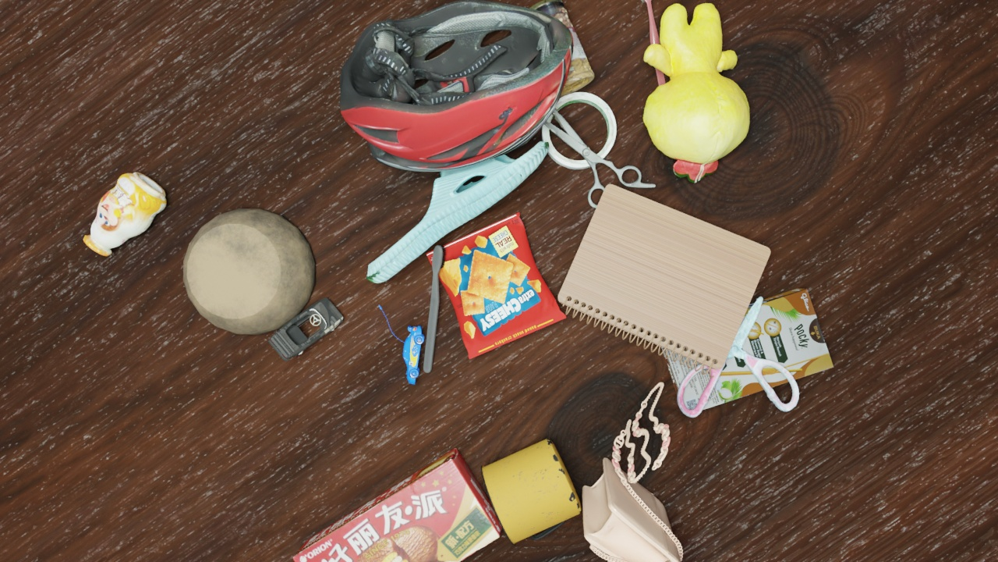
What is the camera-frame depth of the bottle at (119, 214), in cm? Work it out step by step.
Edges: (152, 179), (92, 250)
Physical span across the line of sight ≈ 11.7 cm
Span in pixels = √((152 - 92)² + (250 - 179)²) = 93 px
Focal length ≈ 720 px
Distance from the camera = focal length · physical span / span in pixels = 720 · 11.7 / 93 = 90.6 cm
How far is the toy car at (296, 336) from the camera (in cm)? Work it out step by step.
Edges: (276, 351), (336, 307)
Physical span across the line of sight ≈ 9.3 cm
Span in pixels = √((336 - 276)² + (351 - 307)²) = 74 px
Distance from the camera = focal length · physical span / span in pixels = 720 · 9.3 / 74 = 90.5 cm
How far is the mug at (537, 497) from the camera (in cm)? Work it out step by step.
Edges: (515, 452), (548, 528)
Physical span across the line of sight ≈ 10.2 cm
Span in pixels = √((548 - 515)² + (528 - 452)²) = 83 px
Distance from the camera = focal length · physical span / span in pixels = 720 · 10.2 / 83 = 88.5 cm
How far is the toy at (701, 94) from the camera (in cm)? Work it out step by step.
Edges: (697, 5), (697, 181)
Physical span across the line of sight ≈ 21.2 cm
Span in pixels = 181 - 5 = 176 px
Distance from the camera = focal length · physical span / span in pixels = 720 · 21.2 / 176 = 86.7 cm
